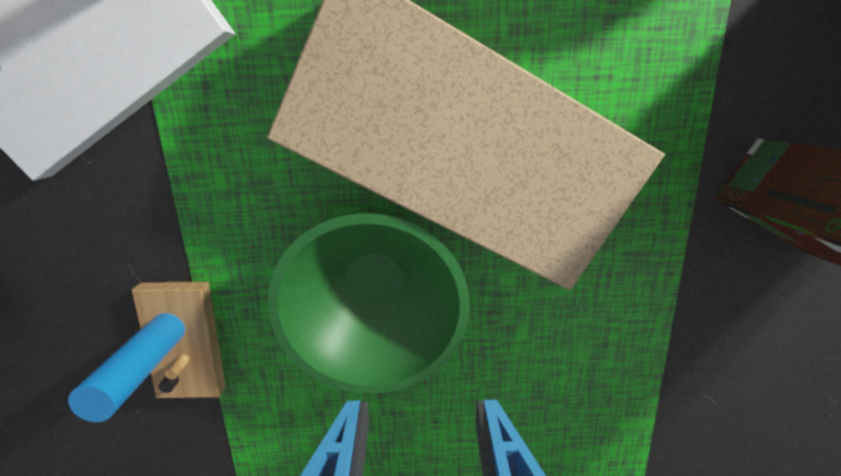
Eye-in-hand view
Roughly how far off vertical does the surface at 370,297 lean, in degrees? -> 90
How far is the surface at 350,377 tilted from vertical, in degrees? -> 19
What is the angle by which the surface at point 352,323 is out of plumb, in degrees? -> 47
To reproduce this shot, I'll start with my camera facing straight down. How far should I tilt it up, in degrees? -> 19
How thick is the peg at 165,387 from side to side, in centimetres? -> 0.8
